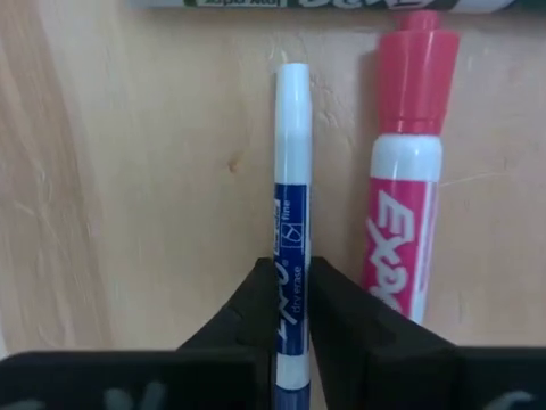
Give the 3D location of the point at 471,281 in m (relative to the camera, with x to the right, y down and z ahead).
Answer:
(0.056, 0.022, 0.107)

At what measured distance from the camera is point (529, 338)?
0.110m

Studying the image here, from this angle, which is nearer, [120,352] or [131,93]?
[120,352]

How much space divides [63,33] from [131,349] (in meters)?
0.093

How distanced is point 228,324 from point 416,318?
0.053 m

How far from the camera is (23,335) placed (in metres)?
0.111

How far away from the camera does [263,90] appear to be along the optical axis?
0.322ft

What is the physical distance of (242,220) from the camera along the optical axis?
104mm

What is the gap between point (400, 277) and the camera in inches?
3.63

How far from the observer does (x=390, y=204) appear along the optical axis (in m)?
0.090

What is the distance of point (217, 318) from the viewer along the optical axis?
0.226 ft

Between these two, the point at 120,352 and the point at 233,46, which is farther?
the point at 233,46

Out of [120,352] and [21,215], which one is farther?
[21,215]

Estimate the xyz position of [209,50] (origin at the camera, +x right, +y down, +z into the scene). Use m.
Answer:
(-0.017, -0.041, 0.096)

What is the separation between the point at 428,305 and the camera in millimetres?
109

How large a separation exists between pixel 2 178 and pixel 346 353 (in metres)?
0.104

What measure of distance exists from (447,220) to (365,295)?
0.040m

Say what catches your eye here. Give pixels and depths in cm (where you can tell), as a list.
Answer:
- dark green marker (347,6)
- thicker pink-capped marker (405,195): 8.8 cm
